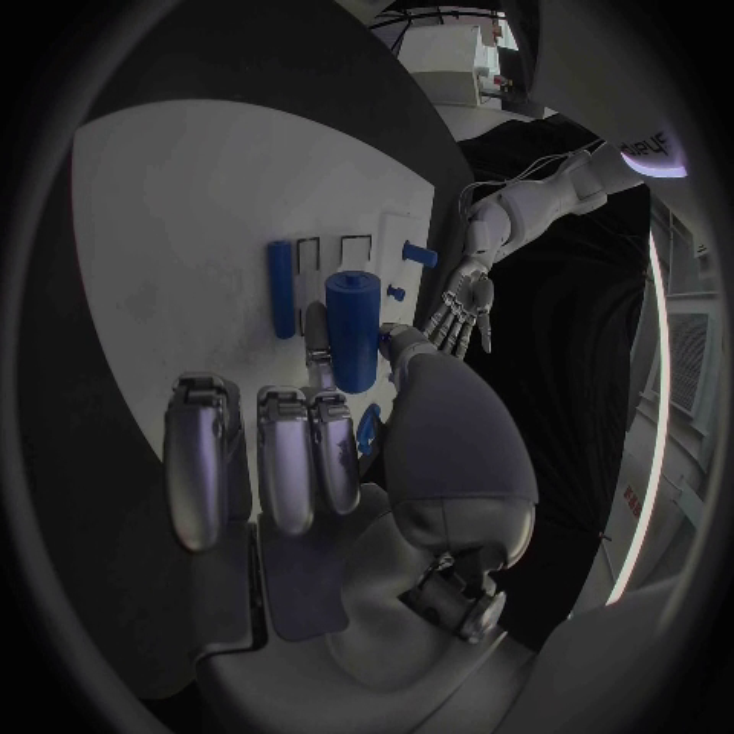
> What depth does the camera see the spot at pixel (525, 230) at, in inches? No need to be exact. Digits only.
13
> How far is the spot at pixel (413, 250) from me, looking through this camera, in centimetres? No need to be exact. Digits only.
23
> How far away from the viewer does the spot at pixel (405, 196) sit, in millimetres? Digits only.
214
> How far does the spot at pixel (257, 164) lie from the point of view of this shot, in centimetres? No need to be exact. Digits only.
8
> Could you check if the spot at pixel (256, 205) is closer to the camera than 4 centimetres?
no
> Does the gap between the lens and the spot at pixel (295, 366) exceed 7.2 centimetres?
yes
